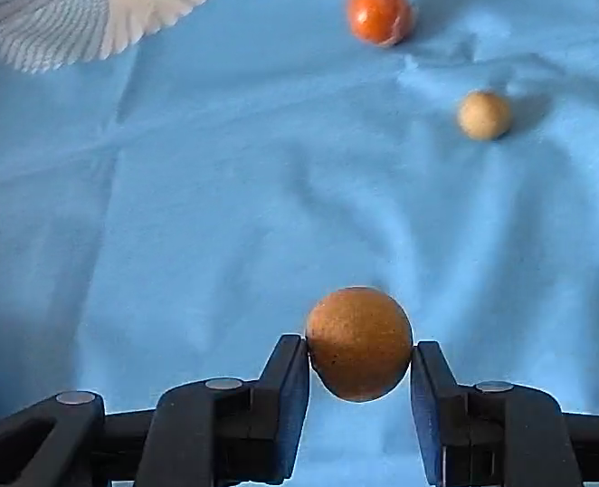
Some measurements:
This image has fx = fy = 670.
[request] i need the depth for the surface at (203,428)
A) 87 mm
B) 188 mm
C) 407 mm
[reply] A) 87 mm
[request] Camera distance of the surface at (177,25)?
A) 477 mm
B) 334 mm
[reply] A) 477 mm
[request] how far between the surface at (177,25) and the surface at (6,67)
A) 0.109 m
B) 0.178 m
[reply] B) 0.178 m
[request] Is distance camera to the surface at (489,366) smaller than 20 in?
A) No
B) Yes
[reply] B) Yes
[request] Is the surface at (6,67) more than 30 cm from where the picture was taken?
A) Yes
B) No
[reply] A) Yes
